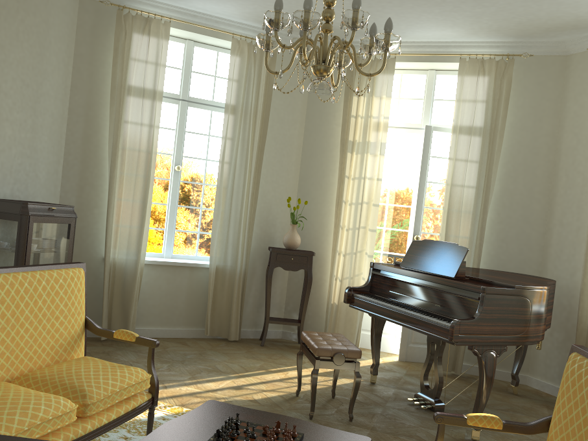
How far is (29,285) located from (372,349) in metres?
3.41

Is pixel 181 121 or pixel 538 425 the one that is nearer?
pixel 538 425

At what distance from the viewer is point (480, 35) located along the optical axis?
6080 millimetres

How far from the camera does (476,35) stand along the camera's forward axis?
20.0 feet

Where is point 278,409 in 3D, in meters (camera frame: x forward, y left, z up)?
(4.47, 0.12, -1.48)

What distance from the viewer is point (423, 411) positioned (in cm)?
483

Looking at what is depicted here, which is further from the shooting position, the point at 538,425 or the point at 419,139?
the point at 419,139

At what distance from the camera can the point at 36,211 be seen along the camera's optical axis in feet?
15.9

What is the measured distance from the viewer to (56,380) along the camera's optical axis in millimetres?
2867

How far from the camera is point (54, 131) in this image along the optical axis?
568 cm

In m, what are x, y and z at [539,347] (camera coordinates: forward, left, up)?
(5.38, -2.29, -1.19)

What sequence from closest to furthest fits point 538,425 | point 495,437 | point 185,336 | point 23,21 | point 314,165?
point 538,425, point 495,437, point 23,21, point 185,336, point 314,165

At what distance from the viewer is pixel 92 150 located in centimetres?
596

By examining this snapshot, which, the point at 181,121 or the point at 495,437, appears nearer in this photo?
the point at 495,437

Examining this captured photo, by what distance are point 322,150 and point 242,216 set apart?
129 centimetres

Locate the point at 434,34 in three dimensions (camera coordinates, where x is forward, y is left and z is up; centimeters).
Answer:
(621, -150, 198)

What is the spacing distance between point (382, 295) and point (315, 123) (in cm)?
258

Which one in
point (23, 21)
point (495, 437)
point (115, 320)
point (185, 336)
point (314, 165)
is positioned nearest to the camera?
point (495, 437)

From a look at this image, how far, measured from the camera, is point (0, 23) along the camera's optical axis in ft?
16.3

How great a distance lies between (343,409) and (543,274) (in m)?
2.81

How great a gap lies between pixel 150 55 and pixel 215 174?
1.57 metres

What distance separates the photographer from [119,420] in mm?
2958

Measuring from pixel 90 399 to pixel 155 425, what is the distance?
3.89 feet
